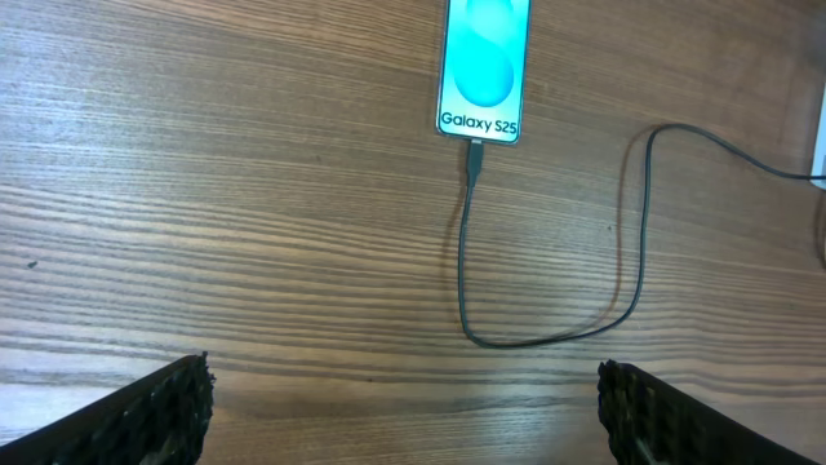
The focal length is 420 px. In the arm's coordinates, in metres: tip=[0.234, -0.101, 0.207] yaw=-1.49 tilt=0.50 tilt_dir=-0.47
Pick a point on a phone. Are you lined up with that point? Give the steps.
Phone: pixel (485, 25)
Spot straight below the gripper: (328, 269)
Offset right in the picture ≈ 0.119 m
Offset up in the picture ≈ 0.190 m
Picture right, in the arm's axes = (cos(yaw), sin(yaw)) = (cos(-1.49), sin(-1.49)) = (0.081, -0.997)
Picture up, in the arm's axes = (-sin(yaw), cos(yaw)) = (0.997, 0.081)
Move = offset right × picture right + offset up × picture up = 0.119 × (0.081, -0.997) + 0.190 × (0.997, 0.081) = (0.199, -0.103) m
Target = tip + move = (0.234, -0.101) + (0.199, -0.103) = (0.433, -0.204) m
Length of the move = √(0.199² + (-0.103)²) = 0.224 m
Lined up (within 0.02 m)? 0.224 ≥ 0.02, so no
